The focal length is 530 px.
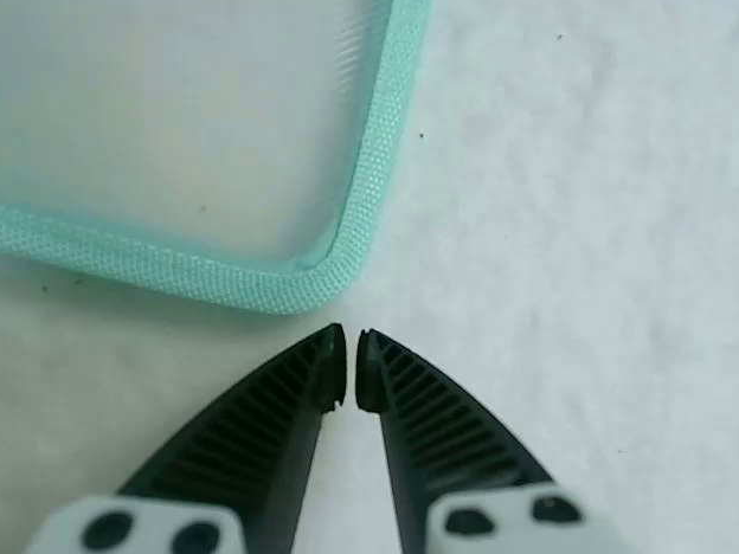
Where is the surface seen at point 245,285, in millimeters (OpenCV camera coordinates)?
(-35, 3, 152)

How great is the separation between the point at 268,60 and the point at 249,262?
6.1cm

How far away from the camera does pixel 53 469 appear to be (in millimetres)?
150

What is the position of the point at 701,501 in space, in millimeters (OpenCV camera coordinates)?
(110, 74, 174)

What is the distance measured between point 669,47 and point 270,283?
0.155 m

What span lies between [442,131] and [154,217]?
0.091 m

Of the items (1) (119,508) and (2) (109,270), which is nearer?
(1) (119,508)

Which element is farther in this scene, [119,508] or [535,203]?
[535,203]

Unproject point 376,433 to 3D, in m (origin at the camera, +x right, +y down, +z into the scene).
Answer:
(0.002, 0.048, 0.161)

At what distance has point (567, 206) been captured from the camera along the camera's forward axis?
0.173m

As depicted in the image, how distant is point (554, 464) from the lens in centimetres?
16.8

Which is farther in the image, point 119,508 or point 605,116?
point 605,116

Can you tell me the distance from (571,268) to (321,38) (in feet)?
0.350

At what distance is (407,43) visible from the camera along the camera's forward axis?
0.163 metres

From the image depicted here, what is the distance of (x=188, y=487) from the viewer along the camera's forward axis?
8.9 centimetres

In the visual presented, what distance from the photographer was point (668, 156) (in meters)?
0.177

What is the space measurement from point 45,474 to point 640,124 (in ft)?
0.691

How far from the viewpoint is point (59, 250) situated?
5.71 inches

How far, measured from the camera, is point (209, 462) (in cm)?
9.5

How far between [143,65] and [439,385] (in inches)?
4.99

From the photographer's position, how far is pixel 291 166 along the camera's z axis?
16.2cm
